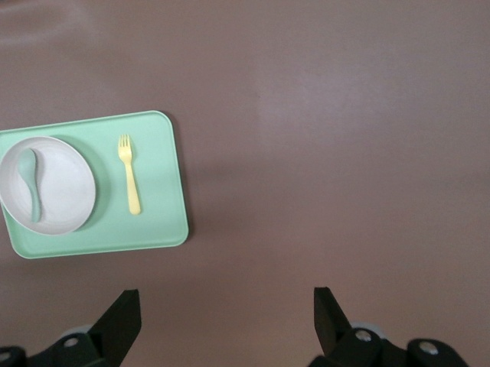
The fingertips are 40.8 centimeters off the work surface.
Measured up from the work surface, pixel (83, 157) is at 2.3 centimeters.
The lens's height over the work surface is 55.7 centimeters.
